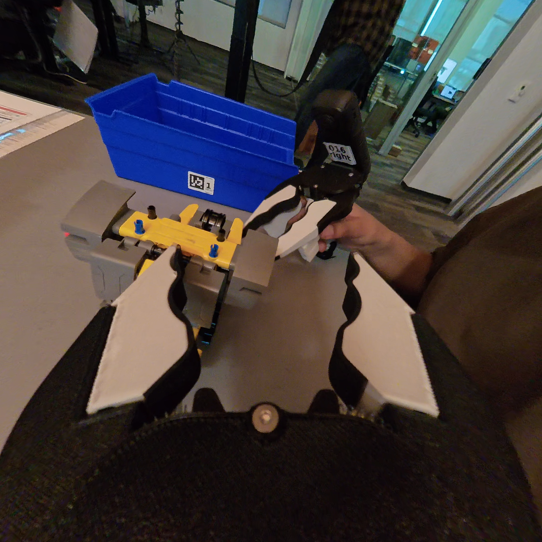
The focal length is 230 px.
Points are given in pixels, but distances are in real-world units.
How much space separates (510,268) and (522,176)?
10.349 feet

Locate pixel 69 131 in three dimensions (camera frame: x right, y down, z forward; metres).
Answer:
(-0.360, -0.250, 0.410)

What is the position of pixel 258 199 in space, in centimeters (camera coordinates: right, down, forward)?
(-2.1, -11.8, 38.0)

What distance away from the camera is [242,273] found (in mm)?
150

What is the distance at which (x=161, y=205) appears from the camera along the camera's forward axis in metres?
0.353

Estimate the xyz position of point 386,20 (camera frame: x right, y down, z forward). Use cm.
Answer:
(58.8, -128.6, 118.9)

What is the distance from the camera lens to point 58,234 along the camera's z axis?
0.270 meters

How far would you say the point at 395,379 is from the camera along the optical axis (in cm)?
6.5

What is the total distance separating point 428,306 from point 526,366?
0.114 metres

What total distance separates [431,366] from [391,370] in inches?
0.47

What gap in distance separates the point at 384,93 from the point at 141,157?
211.13 inches

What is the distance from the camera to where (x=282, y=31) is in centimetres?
475.0

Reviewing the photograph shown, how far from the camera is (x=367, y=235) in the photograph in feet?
1.030

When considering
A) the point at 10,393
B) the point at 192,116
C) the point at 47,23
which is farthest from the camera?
the point at 47,23

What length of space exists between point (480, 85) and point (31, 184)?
3.281 metres

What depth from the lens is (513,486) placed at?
0.046 metres

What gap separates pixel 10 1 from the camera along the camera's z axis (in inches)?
50.50

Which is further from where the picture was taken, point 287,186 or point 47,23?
point 47,23

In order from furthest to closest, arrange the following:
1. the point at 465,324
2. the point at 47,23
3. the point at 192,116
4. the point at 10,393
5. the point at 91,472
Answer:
the point at 47,23, the point at 192,116, the point at 465,324, the point at 10,393, the point at 91,472

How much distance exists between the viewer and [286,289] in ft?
1.029

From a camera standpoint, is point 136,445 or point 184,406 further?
point 184,406

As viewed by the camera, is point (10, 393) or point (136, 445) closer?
point (136, 445)

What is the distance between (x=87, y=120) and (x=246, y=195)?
373 millimetres
